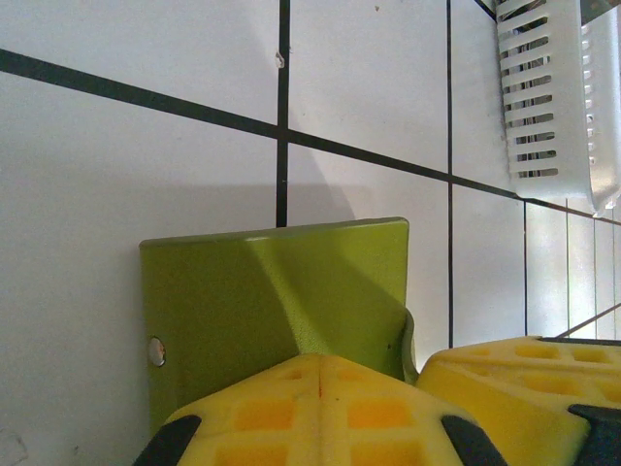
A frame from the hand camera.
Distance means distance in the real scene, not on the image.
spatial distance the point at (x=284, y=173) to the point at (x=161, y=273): 4.9 cm
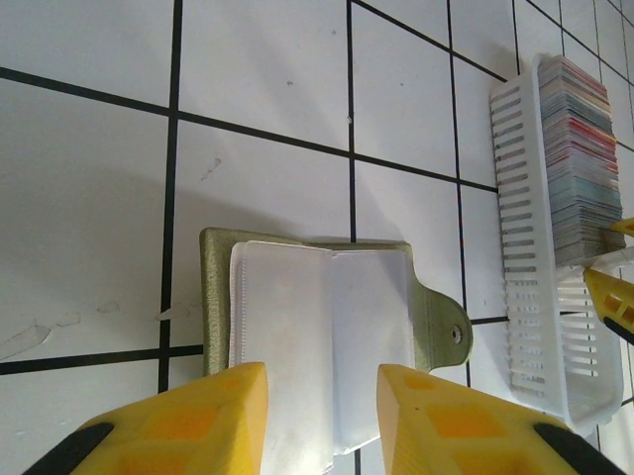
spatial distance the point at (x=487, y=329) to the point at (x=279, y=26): 24.1 cm
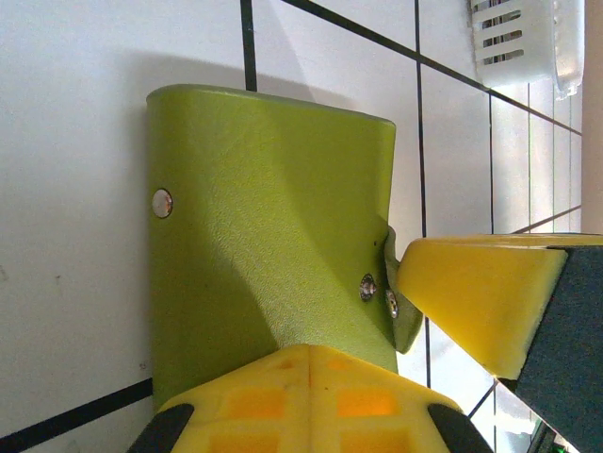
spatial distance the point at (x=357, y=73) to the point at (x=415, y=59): 4.8 cm
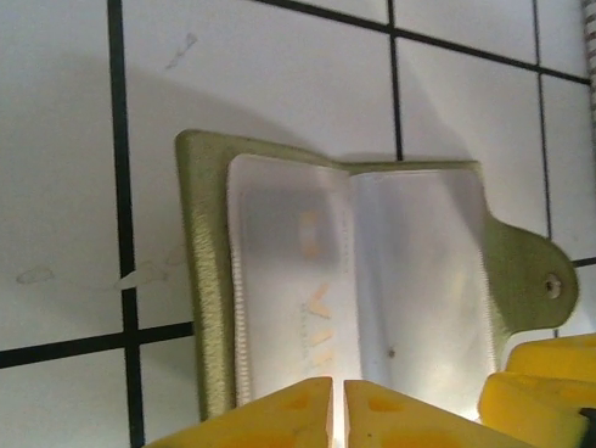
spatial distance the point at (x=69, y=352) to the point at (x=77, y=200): 3.7 cm
